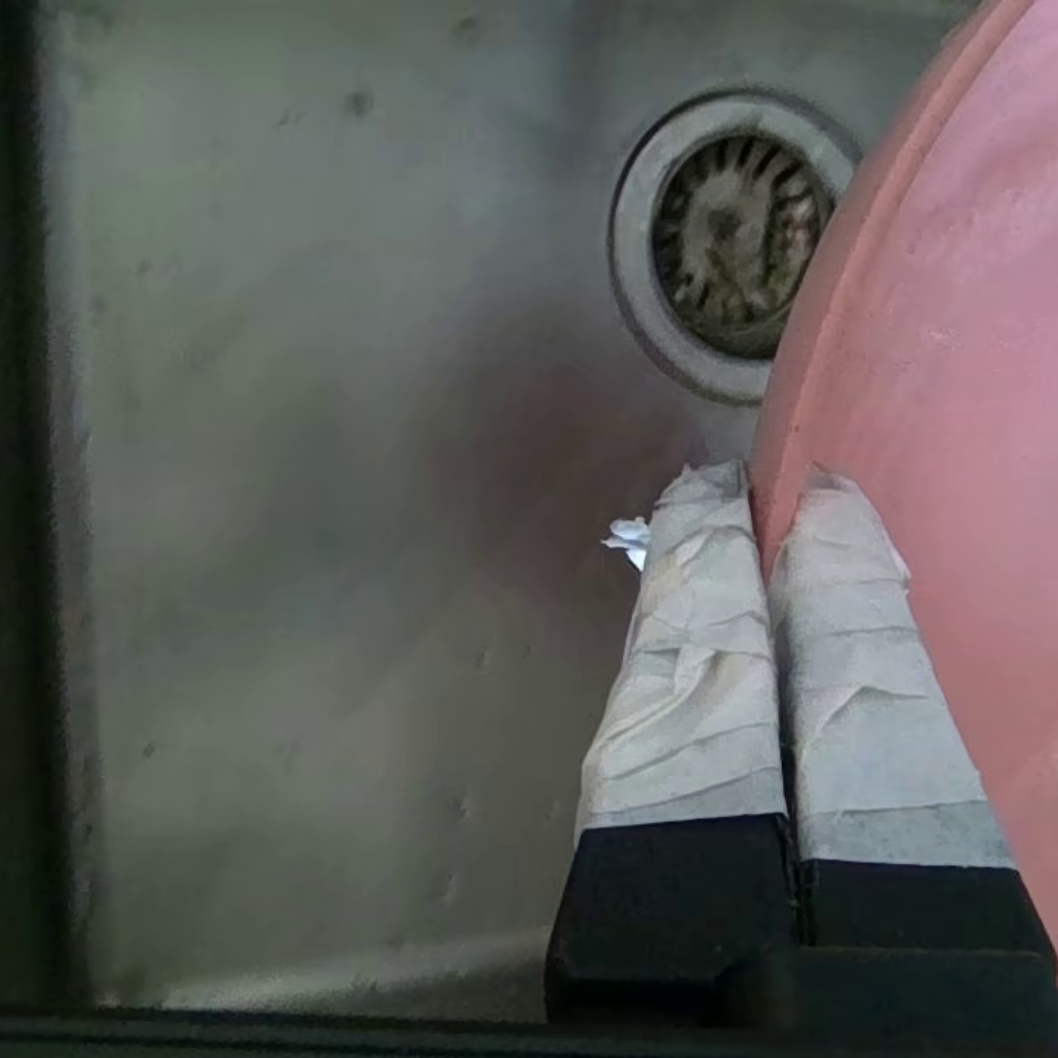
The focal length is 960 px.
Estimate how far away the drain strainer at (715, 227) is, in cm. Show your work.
True size ≈ 11.9 cm
Edge pixels: (660, 365), (769, 97)
Size in the image = √((769 − 660)² + (365 − 97)²) = 289 px
Depth = focal length × true size ÷ size in the image = 960 × 11.9 ÷ 289 = 39.5 cm
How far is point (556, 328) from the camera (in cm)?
36.8
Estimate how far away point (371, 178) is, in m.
0.34
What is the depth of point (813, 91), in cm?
39.5
